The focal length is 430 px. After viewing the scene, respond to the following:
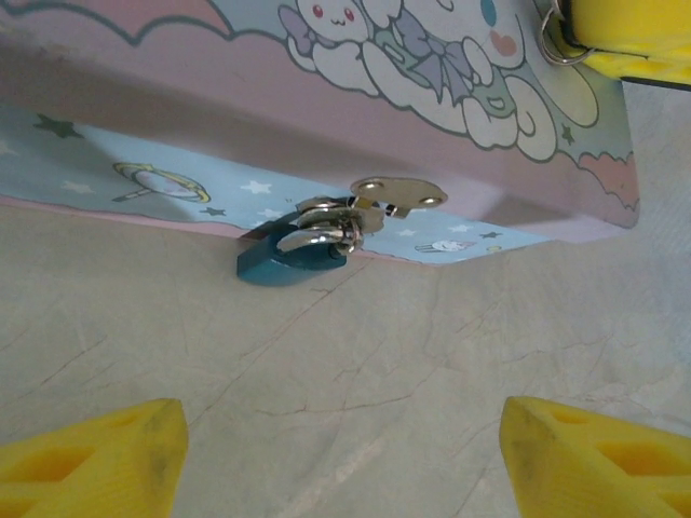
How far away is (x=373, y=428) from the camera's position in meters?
0.147

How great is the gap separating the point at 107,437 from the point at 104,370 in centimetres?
4.0

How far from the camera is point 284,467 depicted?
127 millimetres

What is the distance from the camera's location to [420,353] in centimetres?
16.5

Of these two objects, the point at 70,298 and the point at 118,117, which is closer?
the point at 118,117

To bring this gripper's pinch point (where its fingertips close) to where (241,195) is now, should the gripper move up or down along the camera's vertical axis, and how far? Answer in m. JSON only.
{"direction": "up", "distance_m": 0.050}

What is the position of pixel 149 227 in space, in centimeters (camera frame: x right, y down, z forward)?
(-5.3, -0.9, 11.9)

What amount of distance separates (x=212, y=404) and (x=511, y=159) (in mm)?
100

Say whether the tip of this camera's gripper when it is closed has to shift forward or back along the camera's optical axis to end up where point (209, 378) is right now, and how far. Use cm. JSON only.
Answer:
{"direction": "forward", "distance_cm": 2.8}

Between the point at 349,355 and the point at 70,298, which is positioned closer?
the point at 70,298

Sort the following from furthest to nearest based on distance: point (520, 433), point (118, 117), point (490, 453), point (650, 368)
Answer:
1. point (650, 368)
2. point (490, 453)
3. point (520, 433)
4. point (118, 117)

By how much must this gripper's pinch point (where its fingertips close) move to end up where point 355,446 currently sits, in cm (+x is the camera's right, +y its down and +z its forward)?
(0.5, 2.7, 4.9)

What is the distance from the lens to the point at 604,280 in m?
0.256

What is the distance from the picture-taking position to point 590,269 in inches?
9.79

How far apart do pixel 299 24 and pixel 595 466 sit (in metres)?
0.080

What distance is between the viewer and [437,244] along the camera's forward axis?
13.9cm

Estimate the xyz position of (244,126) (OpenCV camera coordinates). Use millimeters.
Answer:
(-14, -19, 61)

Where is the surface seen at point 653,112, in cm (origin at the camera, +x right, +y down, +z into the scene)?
(26.6, -12.5, 35.4)

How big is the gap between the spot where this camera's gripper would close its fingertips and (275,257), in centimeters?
4.4

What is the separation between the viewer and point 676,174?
14.06 inches

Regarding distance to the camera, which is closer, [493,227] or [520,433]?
[520,433]

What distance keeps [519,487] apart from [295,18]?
9.6 cm

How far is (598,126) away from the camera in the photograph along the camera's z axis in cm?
11.8

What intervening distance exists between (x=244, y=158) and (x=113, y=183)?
37mm

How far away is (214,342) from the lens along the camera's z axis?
123 mm

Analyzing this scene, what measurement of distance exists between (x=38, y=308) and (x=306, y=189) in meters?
0.072

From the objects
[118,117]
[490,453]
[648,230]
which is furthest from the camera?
[648,230]
